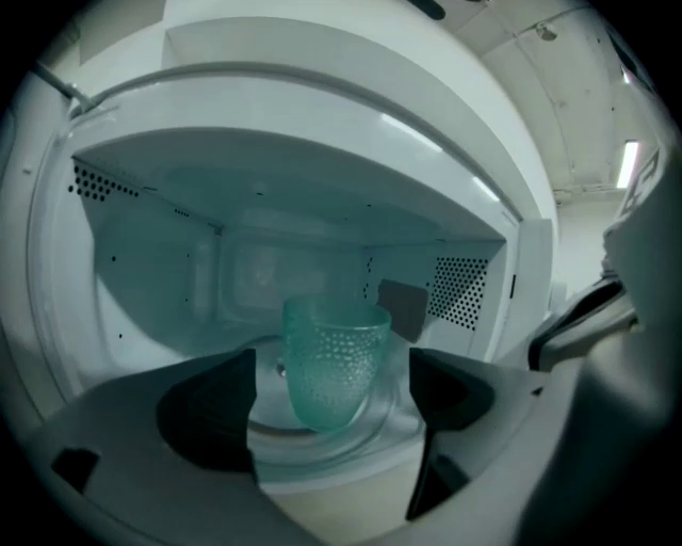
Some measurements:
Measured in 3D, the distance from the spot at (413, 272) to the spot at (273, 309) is 0.25 m.
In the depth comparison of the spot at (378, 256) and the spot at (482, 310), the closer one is the spot at (482, 310).
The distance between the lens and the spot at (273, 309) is 0.29 m.
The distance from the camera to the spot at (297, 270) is 0.29 m.
